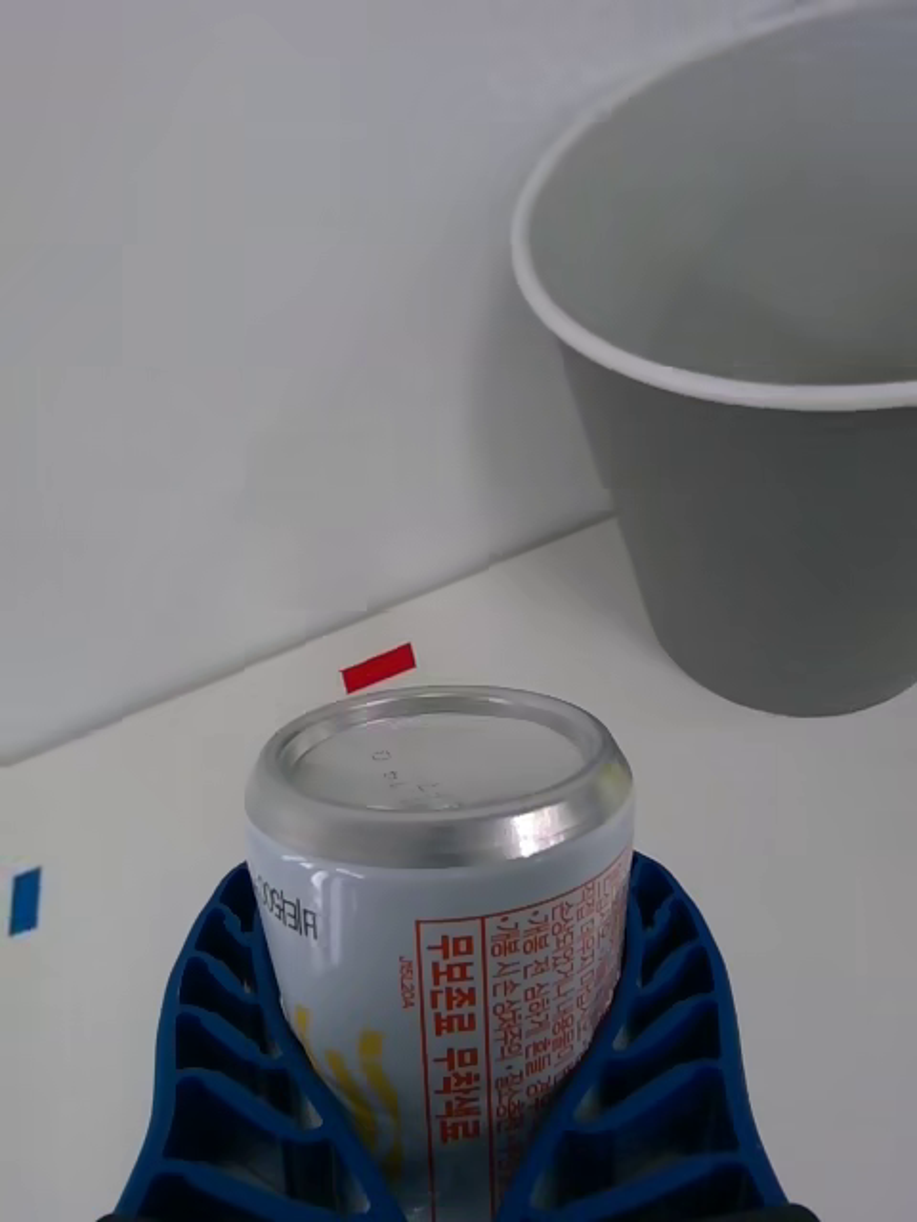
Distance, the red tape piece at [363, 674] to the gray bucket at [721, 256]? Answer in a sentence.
The segment joining the red tape piece at [363, 674] and the gray bucket at [721, 256] has a length of 11 inches.
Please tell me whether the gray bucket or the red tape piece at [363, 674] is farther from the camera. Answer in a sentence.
For the gray bucket versus the red tape piece at [363, 674], the deeper object is the red tape piece.
